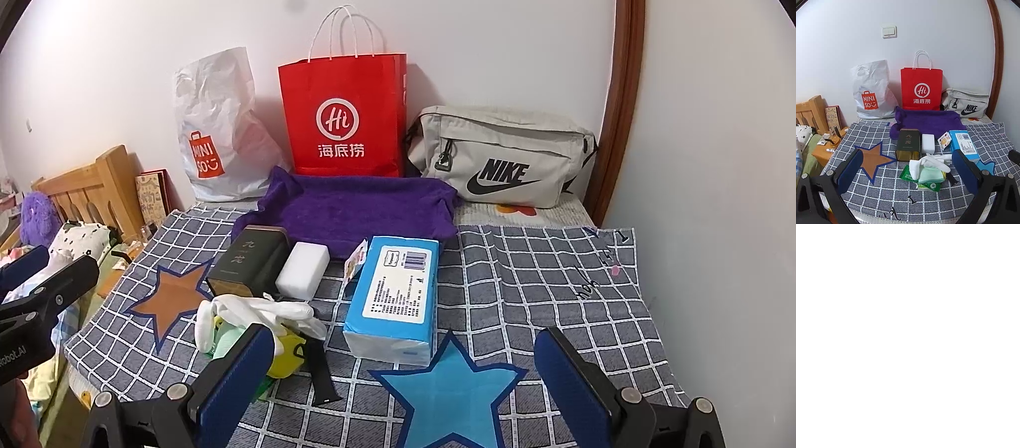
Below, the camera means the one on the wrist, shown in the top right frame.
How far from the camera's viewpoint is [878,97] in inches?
20.18

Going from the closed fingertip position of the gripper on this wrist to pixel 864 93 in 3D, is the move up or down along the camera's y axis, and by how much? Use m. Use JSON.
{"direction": "up", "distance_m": 0.140}

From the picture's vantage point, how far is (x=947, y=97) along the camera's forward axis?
62.0 cm

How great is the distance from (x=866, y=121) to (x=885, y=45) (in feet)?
1.60

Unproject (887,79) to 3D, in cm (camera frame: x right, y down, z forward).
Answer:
(-10.2, -16.4, 50.6)

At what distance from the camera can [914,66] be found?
2.063 feet

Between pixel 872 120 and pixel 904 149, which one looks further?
pixel 872 120

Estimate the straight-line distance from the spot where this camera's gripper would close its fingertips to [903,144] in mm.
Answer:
232

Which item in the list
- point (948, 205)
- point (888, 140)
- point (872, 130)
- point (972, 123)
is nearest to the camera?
point (948, 205)

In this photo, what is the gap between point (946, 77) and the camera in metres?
0.66

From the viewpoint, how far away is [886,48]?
576 millimetres

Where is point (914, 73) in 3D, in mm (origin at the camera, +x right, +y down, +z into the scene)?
(36, -204, 538)

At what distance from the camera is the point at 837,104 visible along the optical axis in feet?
2.48

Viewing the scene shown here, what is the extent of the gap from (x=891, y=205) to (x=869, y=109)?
46.8 cm

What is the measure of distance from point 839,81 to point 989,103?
122.5cm

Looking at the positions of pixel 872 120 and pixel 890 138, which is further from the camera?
pixel 872 120

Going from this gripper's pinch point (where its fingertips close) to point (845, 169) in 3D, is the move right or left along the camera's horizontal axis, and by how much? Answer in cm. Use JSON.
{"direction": "left", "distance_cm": 5.2}

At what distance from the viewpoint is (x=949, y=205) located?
19.4 centimetres

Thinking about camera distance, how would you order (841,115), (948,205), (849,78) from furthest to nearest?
(841,115) → (849,78) → (948,205)

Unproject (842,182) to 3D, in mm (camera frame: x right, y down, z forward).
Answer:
(-52, 54, 58)

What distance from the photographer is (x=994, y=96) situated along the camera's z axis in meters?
0.65

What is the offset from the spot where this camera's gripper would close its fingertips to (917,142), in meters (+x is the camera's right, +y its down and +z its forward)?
(0.035, 0.061, 0.234)

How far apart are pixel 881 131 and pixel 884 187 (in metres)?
0.29

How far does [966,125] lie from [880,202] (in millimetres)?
559

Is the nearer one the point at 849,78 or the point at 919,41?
the point at 919,41

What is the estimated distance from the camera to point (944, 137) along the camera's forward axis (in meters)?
0.41

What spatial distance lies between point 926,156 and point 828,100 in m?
0.92
